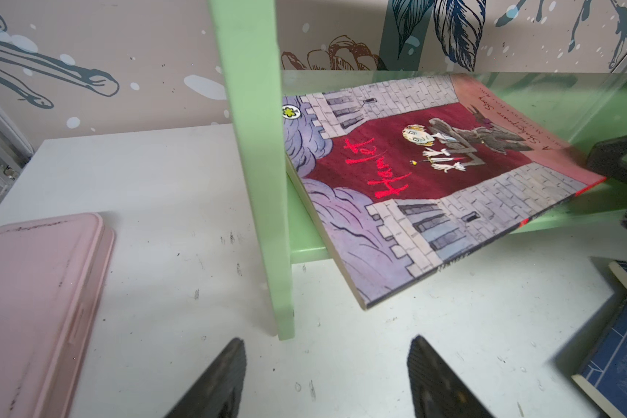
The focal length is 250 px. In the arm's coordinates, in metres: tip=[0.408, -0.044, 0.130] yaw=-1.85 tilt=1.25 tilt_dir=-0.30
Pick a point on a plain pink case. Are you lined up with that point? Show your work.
Plain pink case: at (31, 296)
Spot straight below the gripper: (313, 403)
Error right in the image ≈ -0.210 m
Error up in the image ≈ 0.052 m
Image right, in the arm's axes = (cos(yaw), sin(yaw)) = (cos(-1.85), sin(-1.85)) = (-0.276, -0.961)
Image up, in the arm's axes = (-sin(yaw), cos(yaw)) = (0.961, -0.276)
Move = error right * image right + error up * image up = -0.210 * (-0.276, -0.961) + 0.052 * (0.961, -0.276) = (0.108, 0.187) m
Goal = tip + move = (0.408, -0.044) + (0.108, 0.187) = (0.516, 0.143) m
Distance to move = sqrt(0.108^2 + 0.187^2) = 0.216 m
Lined up (within 0.02 m)? 0.216 >= 0.02, so no
